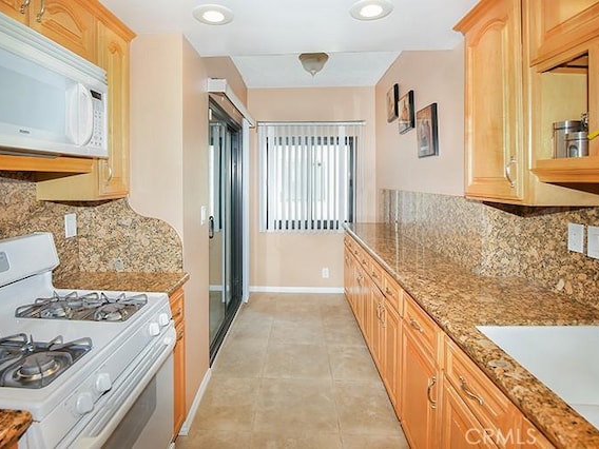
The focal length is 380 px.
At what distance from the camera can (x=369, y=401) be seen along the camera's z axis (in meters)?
2.52

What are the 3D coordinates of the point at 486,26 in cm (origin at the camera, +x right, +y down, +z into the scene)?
(83, -88, 174)

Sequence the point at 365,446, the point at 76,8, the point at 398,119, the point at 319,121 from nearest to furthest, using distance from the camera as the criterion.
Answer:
the point at 76,8, the point at 365,446, the point at 398,119, the point at 319,121

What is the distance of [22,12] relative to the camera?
1.27 m

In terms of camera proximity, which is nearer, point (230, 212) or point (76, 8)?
point (76, 8)

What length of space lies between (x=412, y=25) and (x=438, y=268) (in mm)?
1355

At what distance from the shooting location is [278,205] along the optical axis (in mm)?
4833

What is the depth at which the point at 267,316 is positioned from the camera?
4.09m

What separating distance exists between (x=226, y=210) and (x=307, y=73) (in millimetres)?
1788

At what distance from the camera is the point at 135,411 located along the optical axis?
1372mm

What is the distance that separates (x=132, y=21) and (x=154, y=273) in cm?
134

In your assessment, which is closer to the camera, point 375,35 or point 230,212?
point 375,35

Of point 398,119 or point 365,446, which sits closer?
point 365,446

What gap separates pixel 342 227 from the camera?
4.87m

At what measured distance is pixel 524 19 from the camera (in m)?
1.49

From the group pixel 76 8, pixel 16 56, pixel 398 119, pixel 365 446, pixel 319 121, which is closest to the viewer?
pixel 16 56

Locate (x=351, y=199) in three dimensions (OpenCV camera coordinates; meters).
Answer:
(0.66, -0.31, 4.88)

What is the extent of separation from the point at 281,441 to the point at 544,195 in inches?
70.4

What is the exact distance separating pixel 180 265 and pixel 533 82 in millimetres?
1857

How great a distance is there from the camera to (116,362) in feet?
4.13

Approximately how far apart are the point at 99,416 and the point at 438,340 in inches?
48.2

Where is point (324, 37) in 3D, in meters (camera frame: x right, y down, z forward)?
(0.14, -1.05, 2.16)

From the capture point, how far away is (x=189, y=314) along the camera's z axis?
2255 millimetres
